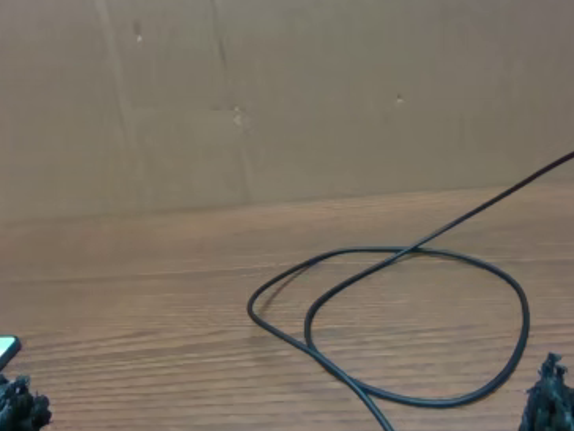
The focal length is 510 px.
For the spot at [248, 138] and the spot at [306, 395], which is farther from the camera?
The spot at [248, 138]
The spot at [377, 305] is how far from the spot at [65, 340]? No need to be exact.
~276 mm
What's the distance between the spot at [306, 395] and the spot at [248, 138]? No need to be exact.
~361 mm
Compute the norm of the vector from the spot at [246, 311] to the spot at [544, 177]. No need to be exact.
~383 mm
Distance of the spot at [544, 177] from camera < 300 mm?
No
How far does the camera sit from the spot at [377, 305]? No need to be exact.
~428 mm
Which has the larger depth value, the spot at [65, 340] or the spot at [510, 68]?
The spot at [510, 68]
